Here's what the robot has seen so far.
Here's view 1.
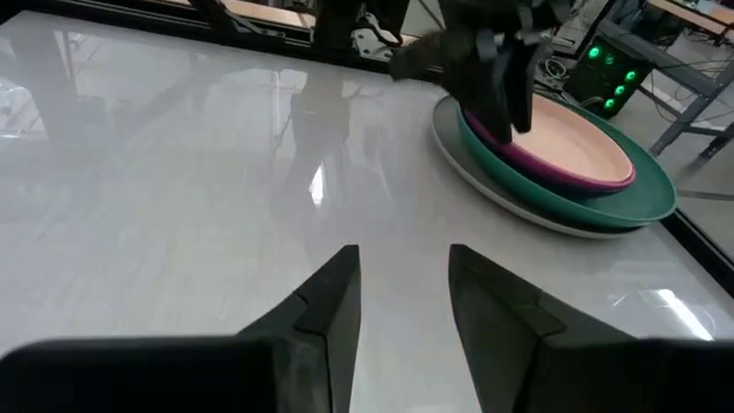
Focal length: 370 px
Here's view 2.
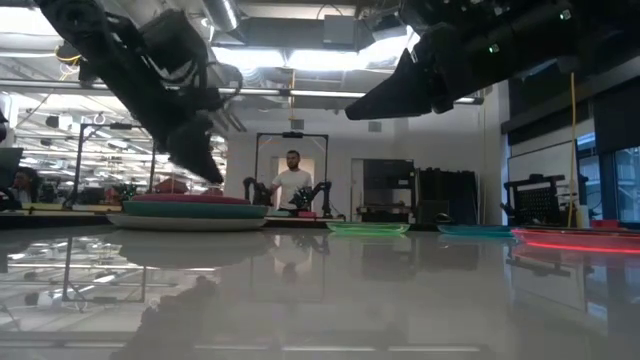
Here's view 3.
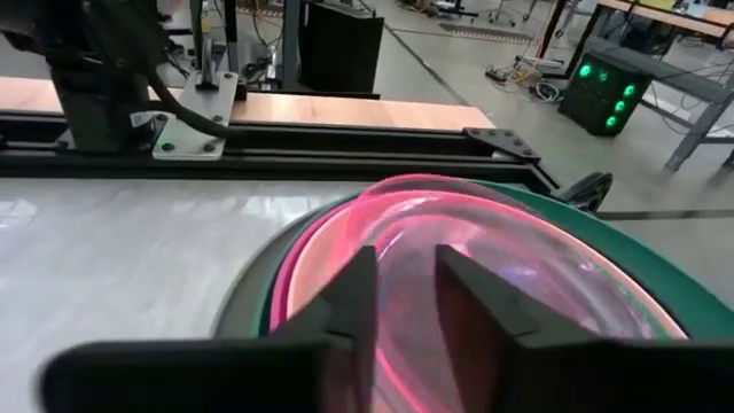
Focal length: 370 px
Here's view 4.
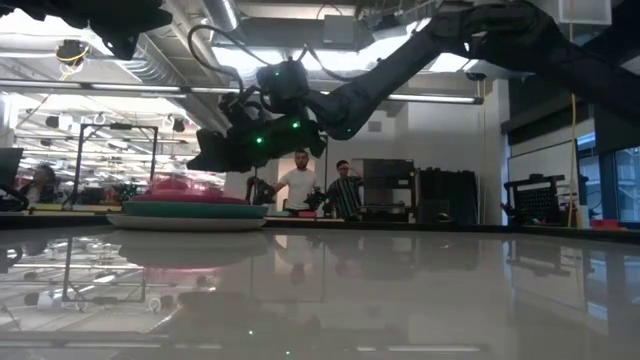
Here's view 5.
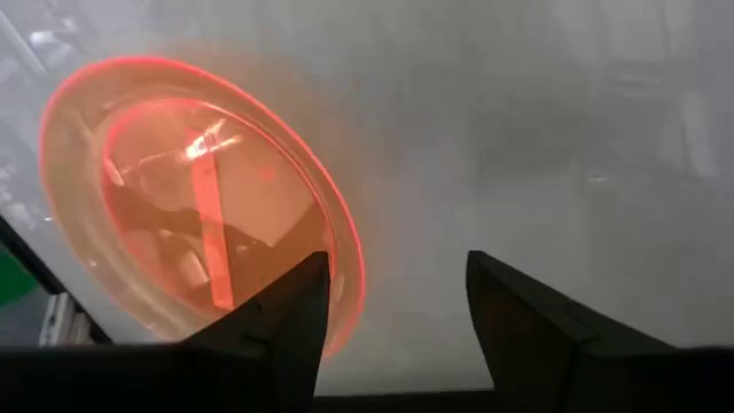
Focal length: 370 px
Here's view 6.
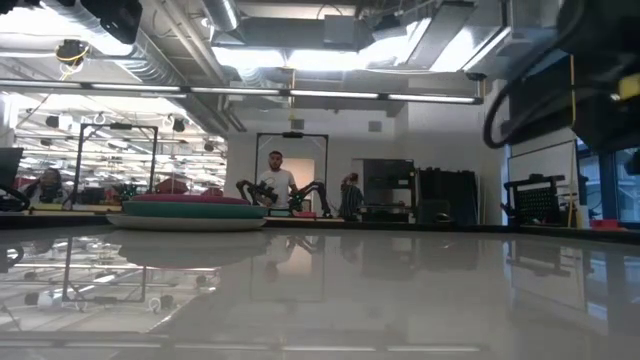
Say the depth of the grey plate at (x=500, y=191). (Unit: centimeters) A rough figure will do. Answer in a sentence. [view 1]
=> The distance from the camera to the grey plate at (x=500, y=191) is 36 cm.
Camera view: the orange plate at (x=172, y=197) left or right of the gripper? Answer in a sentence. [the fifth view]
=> Relative to the gripper, the orange plate at (x=172, y=197) is on the left.
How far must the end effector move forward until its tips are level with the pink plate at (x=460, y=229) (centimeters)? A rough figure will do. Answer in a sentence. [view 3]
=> The pink plate at (x=460, y=229) lies ahead of the gripper tips, along the gripper axis, by 9 cm.
